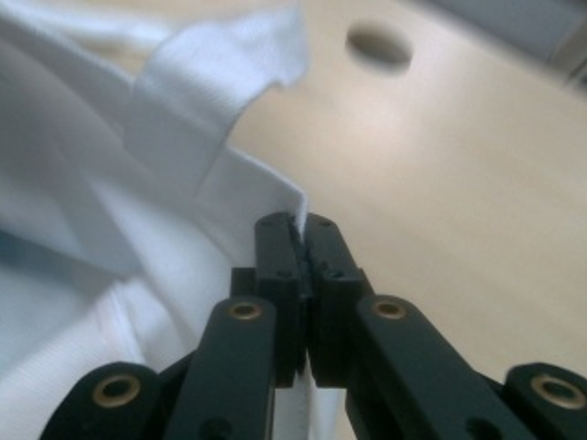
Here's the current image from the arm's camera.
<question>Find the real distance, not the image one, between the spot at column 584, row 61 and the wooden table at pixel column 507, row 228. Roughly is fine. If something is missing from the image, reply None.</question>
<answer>1.44 m</answer>
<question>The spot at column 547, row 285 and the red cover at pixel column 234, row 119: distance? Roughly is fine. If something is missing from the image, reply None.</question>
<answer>None</answer>
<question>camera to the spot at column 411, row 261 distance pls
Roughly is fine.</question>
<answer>0.21 m</answer>
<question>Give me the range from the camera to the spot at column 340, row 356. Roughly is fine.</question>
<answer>0.08 m</answer>
